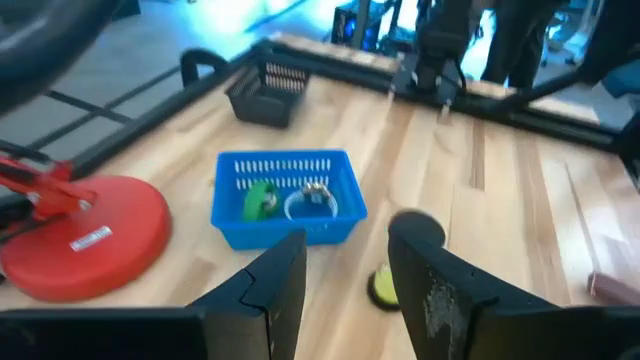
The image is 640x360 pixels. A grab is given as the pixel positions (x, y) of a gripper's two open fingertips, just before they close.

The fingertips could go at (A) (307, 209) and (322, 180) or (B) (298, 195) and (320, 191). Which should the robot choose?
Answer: A

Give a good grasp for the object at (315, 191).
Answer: [[312, 209], [319, 180]]

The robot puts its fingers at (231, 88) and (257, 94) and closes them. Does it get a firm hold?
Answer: Yes

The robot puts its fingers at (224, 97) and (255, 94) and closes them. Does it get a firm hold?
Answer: Yes

